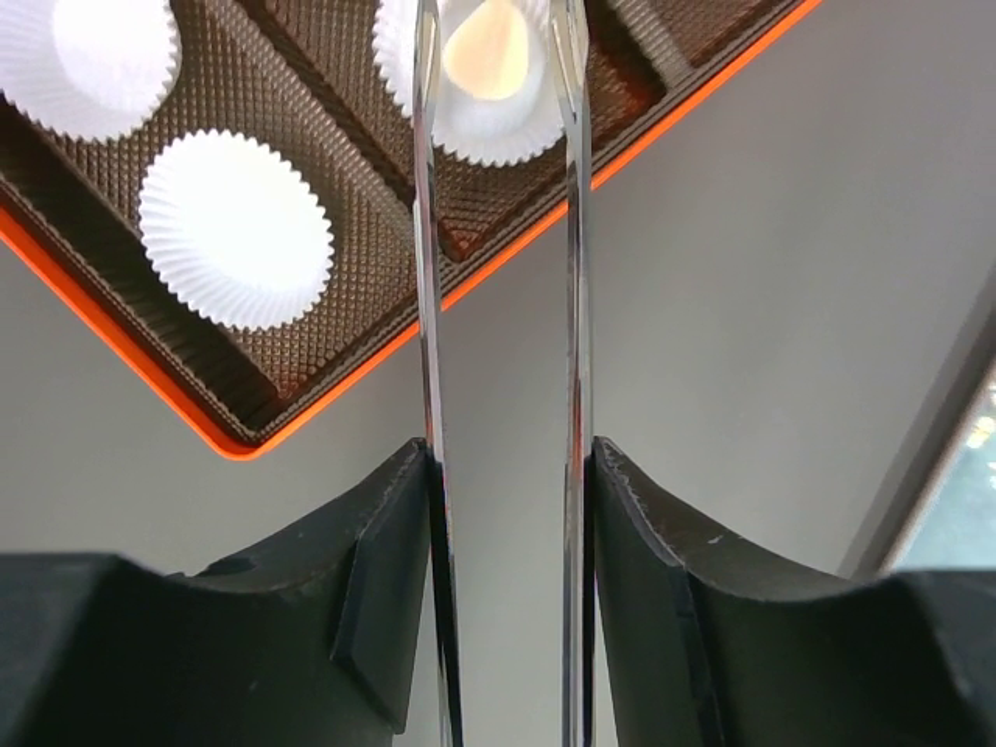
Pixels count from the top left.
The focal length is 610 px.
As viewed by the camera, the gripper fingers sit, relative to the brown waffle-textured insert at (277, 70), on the right.
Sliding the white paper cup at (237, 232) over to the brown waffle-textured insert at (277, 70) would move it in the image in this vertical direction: up.
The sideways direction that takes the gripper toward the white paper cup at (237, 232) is left.
